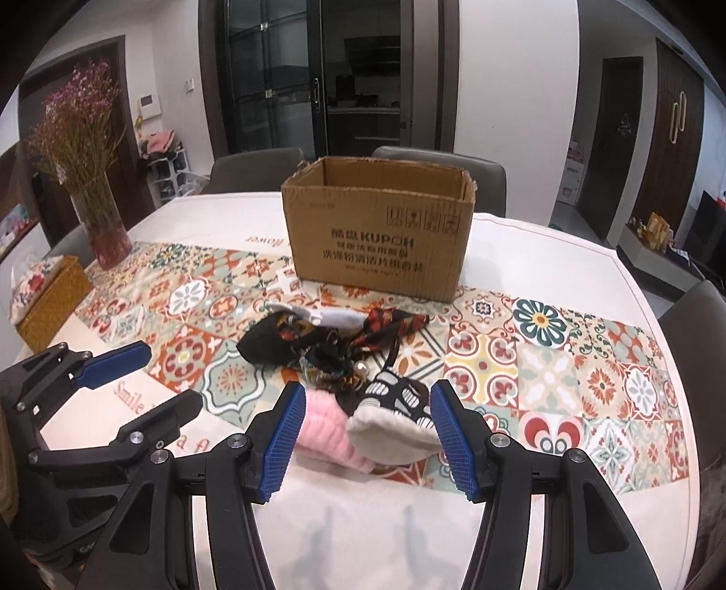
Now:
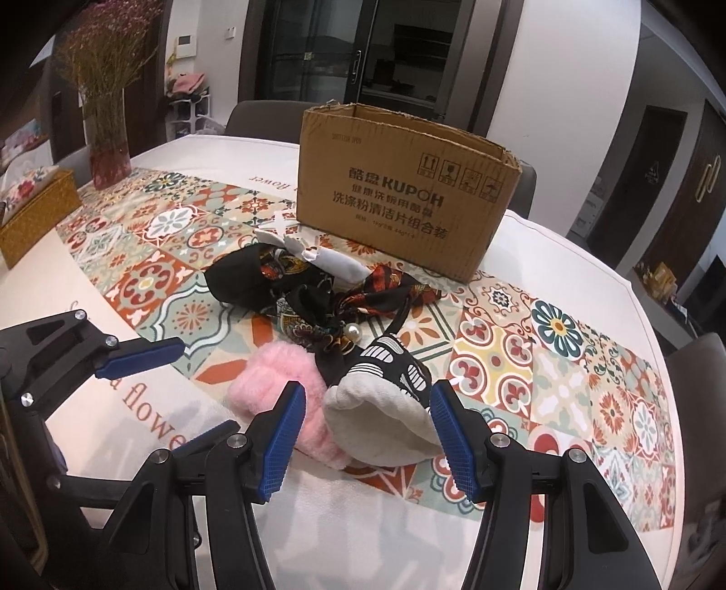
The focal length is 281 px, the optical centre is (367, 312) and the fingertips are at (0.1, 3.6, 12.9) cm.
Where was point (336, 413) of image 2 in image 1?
[355, 434]
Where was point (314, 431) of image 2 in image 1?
[344, 448]
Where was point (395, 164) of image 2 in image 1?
[367, 220]
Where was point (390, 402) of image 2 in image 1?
[387, 422]
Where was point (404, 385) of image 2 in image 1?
[398, 407]
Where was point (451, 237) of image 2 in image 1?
[428, 269]
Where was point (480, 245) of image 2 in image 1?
[454, 269]
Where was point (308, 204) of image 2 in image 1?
[304, 264]
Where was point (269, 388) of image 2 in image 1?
[305, 425]
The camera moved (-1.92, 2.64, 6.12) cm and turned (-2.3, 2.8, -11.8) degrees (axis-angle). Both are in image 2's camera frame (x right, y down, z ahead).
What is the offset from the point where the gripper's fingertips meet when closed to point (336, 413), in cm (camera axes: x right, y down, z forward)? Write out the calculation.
Match in image 1: (355, 434)
Lens distortion: too large to triangulate
Estimated depth ≈ 12.1 cm
Right of the camera ≈ -1.4 cm
Down from the camera ≈ 4.6 cm
Offset = (right, down, depth) − fingertips = (-1.4, 4.6, 12.1) − (0.1, 3.6, 12.9) = (-1.5, 1.0, -0.8) cm
If I closed now, would that point be between the fingertips? yes
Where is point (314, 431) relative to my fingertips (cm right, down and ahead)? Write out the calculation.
Match in image 1: (344, 448)
Lens distortion: small
Without the rotation = (344, 448) rotated by (2.3, -2.8, 11.8) degrees = (305, 427)
Shift in x = 305 − 314 = -9 px, too small to triangulate
Estimated depth ≈ 14.4 cm
Right of the camera ≈ -3.0 cm
Down from the camera ≈ 6.6 cm
Offset = (right, down, depth) − fingertips = (-3.0, 6.6, 14.4) − (0.1, 3.6, 12.9) = (-3.1, 3.0, 1.5) cm
If I closed now, would that point be between the fingertips? no
